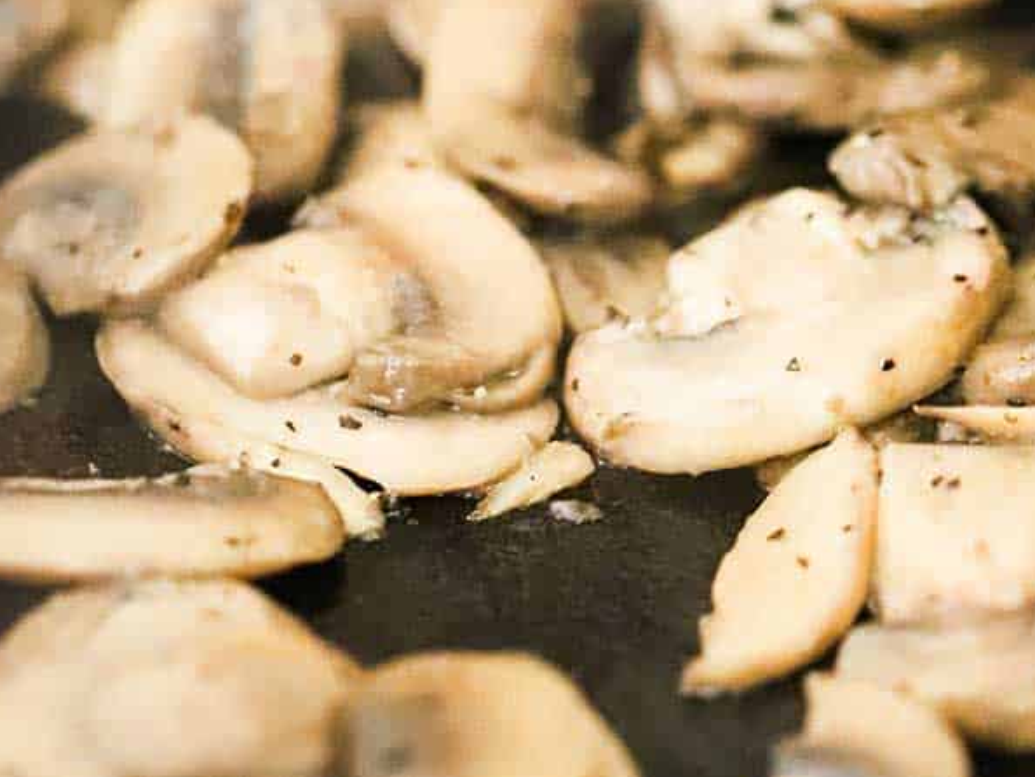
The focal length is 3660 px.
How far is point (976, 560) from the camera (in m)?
0.270
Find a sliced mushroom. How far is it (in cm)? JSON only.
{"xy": [316, 424], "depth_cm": 28.4}
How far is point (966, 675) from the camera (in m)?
0.264
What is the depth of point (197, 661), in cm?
25.7
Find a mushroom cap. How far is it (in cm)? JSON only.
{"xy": [786, 335], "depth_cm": 28.8}
